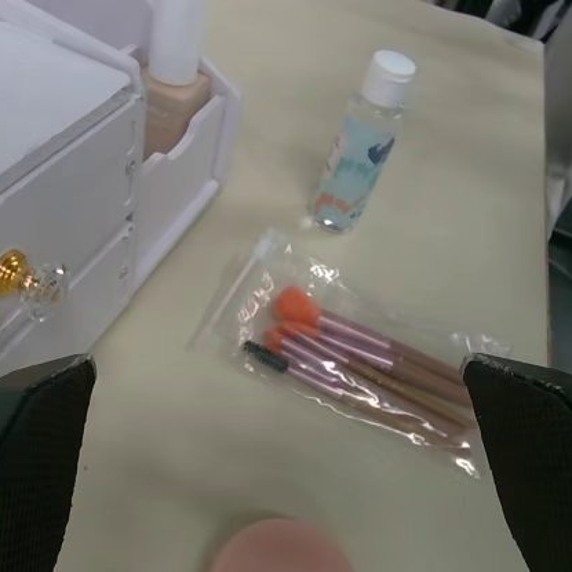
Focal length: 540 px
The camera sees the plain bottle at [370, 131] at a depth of 28 centimeters.
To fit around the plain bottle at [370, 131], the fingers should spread 3 centimeters.
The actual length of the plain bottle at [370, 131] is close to 10 centimeters.
